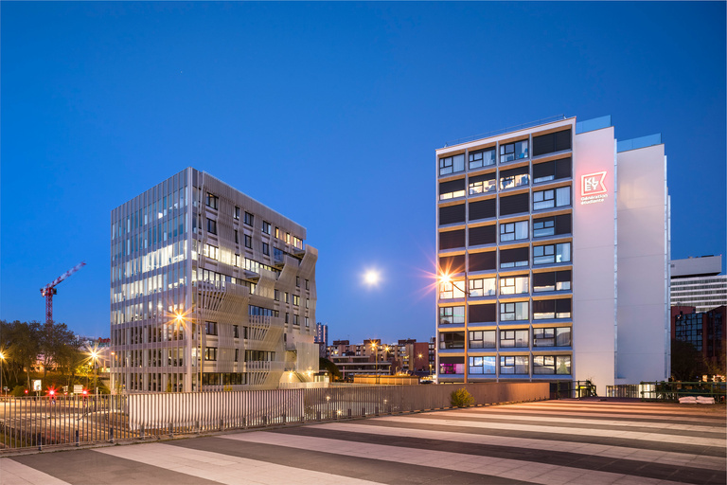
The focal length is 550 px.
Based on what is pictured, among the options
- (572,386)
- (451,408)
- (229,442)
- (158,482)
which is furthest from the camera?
(572,386)

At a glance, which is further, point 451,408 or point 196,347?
point 196,347

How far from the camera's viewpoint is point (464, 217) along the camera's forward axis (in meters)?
68.3

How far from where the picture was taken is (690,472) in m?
12.9

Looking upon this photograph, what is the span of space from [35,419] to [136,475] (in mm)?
5583

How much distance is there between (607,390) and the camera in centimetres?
5475

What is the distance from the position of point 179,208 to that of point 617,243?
5208cm

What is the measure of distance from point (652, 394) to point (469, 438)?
1425 inches

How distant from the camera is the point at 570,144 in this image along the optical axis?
6178 centimetres

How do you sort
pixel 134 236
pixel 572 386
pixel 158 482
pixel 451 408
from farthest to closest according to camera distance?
1. pixel 134 236
2. pixel 572 386
3. pixel 451 408
4. pixel 158 482

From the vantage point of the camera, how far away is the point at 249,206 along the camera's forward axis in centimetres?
7744

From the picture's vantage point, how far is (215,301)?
66.9 m

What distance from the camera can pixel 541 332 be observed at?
2424 inches

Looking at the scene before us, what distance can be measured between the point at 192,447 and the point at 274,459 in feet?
12.1

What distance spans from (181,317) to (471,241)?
3514 cm

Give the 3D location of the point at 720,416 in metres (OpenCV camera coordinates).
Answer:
(18.33, 8.91, 28.03)

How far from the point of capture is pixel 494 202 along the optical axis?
6619cm

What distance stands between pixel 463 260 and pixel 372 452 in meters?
53.3

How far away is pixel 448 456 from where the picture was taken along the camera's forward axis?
49.1 ft

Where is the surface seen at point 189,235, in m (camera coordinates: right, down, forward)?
(-20.54, -0.84, 64.62)

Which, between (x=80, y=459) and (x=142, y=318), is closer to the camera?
(x=80, y=459)

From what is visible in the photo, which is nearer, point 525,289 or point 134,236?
point 525,289

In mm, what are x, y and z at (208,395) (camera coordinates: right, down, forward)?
(-5738, 5668, 20266)
